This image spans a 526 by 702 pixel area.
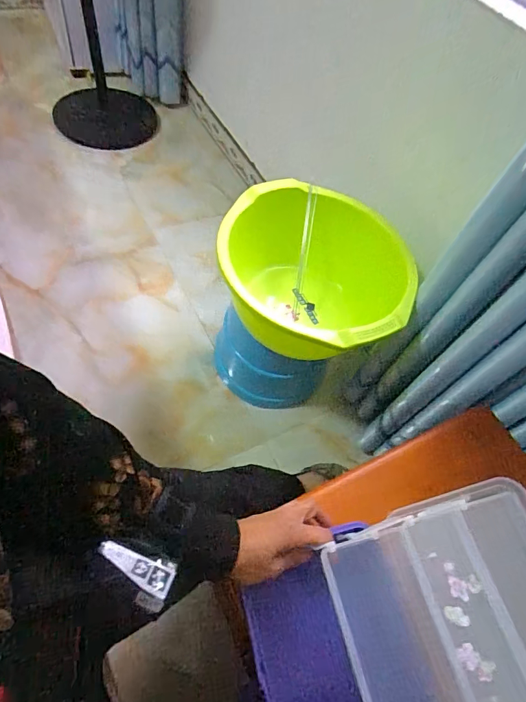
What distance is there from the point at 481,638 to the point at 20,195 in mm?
1637

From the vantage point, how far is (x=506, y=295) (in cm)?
61.7

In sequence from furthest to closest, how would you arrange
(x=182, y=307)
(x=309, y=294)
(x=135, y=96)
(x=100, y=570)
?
1. (x=135, y=96)
2. (x=182, y=307)
3. (x=309, y=294)
4. (x=100, y=570)

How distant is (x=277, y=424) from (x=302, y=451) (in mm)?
95

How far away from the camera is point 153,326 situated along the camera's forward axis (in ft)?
3.782

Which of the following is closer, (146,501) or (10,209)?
(146,501)

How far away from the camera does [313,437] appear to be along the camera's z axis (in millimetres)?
1078

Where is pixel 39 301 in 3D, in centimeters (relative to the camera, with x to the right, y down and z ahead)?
(-59.3, -13.2, 112.6)

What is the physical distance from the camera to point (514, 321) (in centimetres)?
63.1

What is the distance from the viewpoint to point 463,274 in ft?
2.344

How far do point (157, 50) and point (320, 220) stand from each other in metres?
1.089

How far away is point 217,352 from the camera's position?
1.118 m

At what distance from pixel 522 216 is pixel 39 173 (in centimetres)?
150.0

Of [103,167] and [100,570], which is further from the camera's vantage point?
[103,167]

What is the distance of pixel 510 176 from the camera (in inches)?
22.84

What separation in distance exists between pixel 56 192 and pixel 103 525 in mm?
1386

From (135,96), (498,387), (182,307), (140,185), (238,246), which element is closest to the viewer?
(498,387)

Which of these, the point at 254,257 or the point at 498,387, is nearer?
the point at 498,387

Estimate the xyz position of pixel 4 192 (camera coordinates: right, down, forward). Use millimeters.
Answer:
(-864, -530, 1418)

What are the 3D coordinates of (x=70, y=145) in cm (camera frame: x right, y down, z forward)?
(-67.5, -72.0, 148.4)

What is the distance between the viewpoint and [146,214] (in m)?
1.403

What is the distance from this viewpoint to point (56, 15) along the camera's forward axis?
154.2 centimetres

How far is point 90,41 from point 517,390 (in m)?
1.749
